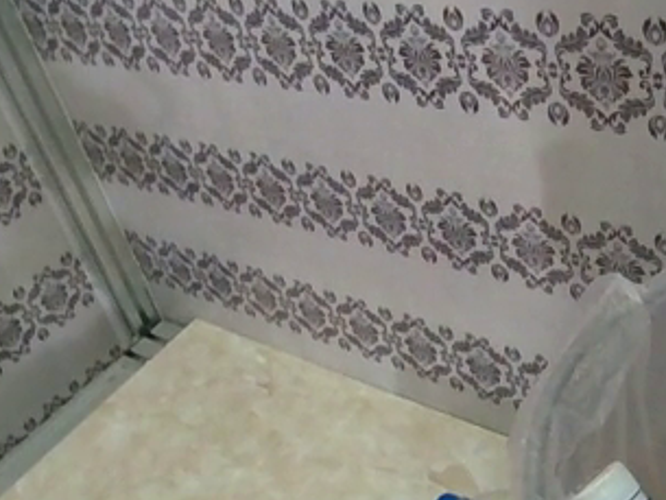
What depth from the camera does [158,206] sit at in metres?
0.84

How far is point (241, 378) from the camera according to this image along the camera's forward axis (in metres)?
0.84

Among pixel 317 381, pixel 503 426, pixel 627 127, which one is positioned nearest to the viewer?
pixel 627 127

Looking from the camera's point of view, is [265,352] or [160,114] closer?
[160,114]

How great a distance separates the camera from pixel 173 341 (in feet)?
3.01

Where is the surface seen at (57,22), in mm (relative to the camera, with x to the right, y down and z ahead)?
(-239, -198, 752)

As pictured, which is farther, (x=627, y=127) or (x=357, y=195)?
(x=357, y=195)

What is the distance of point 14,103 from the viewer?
0.82 meters

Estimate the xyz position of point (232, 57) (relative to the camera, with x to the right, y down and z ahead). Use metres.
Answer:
(-0.074, -0.142, 0.635)

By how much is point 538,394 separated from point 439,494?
0.34 metres

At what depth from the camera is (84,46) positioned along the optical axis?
74.8 centimetres

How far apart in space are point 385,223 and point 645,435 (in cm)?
28.4

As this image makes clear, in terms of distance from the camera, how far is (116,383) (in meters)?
0.91

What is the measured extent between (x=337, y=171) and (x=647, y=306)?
30.2 cm

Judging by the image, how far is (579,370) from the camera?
1.210ft

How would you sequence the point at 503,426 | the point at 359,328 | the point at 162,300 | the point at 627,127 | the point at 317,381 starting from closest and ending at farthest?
the point at 627,127, the point at 503,426, the point at 359,328, the point at 317,381, the point at 162,300

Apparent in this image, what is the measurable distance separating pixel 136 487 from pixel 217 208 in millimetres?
252

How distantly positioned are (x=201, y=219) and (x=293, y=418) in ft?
0.65

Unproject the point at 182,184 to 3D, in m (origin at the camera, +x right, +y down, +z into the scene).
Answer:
(-0.136, -0.060, 0.788)

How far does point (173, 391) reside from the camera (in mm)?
854

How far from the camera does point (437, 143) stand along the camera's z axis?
21.88 inches

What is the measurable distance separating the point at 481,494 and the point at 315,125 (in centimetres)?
29.2

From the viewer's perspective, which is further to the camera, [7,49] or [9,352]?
[9,352]
